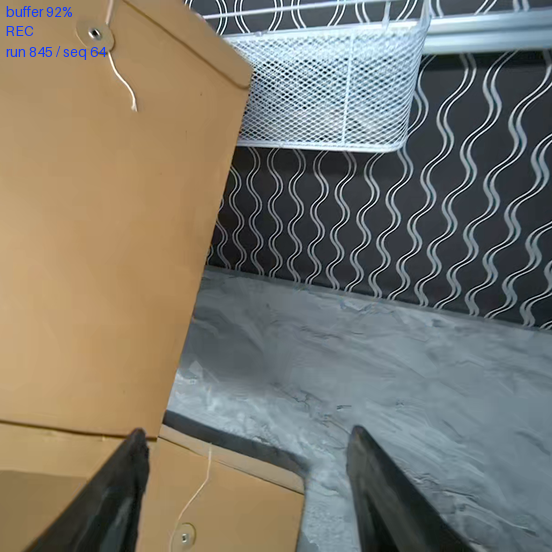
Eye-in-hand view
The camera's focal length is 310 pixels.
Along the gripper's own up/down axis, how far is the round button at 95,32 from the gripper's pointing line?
5.0 in up.
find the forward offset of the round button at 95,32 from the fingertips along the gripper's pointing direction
About 7.0 in.
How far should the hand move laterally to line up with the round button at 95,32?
4.0 in left.
